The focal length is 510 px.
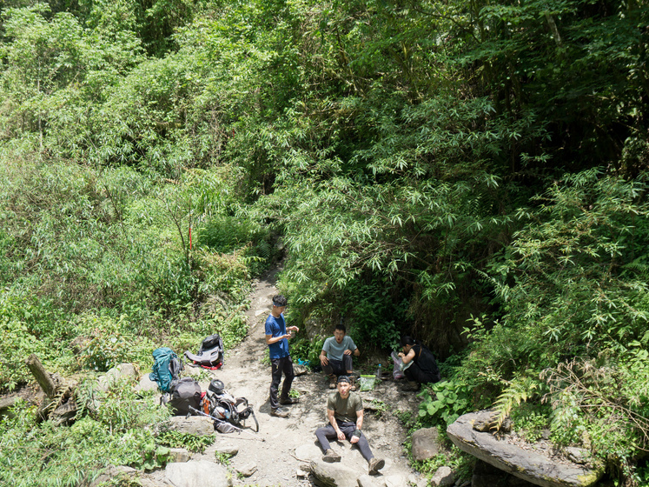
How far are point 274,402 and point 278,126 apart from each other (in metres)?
5.09

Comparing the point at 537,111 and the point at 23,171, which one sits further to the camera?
the point at 23,171

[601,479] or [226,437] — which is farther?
[226,437]

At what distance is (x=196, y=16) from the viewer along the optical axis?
641 inches

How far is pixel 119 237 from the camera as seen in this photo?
32.3ft

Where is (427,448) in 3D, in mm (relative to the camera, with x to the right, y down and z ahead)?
(1171, 2345, 5948)

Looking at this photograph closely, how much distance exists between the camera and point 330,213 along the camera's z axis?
738 centimetres

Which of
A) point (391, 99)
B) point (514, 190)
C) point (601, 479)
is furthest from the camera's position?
point (391, 99)

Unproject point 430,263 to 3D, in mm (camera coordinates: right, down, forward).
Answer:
(1513, 289, 7359)

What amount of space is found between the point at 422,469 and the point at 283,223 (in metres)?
4.45

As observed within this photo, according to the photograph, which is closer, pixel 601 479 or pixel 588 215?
pixel 601 479

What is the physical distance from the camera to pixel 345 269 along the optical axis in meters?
7.39

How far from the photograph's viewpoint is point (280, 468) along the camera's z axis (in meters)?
5.94

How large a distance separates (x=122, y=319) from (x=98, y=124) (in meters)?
6.41

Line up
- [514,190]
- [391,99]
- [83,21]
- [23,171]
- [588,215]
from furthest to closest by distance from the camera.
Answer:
[83,21] > [23,171] > [391,99] > [514,190] > [588,215]

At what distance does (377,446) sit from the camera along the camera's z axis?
6.34 metres

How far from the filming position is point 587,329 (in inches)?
203

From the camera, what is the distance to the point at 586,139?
7.18 metres

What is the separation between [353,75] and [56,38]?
11440 mm

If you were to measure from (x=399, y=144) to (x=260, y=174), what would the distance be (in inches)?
194

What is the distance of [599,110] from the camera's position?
7.00 meters

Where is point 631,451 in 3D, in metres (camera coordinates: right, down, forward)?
(2.58, 1.75, 4.42)

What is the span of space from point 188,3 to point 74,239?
11087 millimetres
